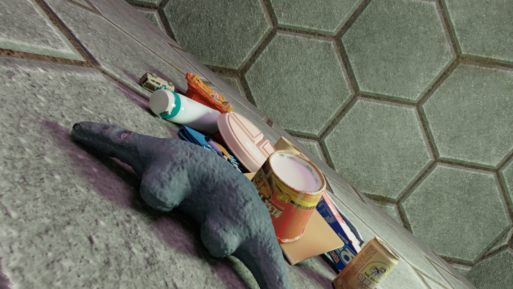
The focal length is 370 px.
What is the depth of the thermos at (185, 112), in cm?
86.7
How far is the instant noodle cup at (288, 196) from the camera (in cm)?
64.2
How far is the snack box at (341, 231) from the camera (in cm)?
77.6
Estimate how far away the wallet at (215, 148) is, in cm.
79.8
